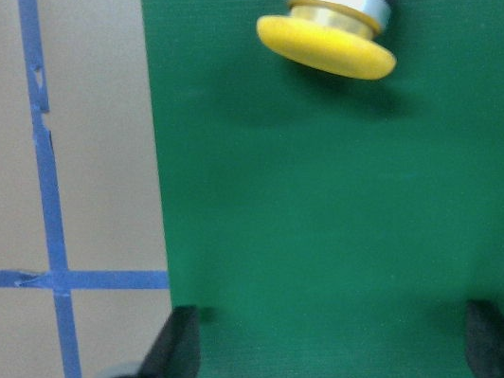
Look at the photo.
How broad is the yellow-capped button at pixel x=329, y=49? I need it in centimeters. 1.3
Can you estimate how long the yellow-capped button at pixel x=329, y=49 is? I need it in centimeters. 4.0
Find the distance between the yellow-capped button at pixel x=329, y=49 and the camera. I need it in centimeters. 11.9
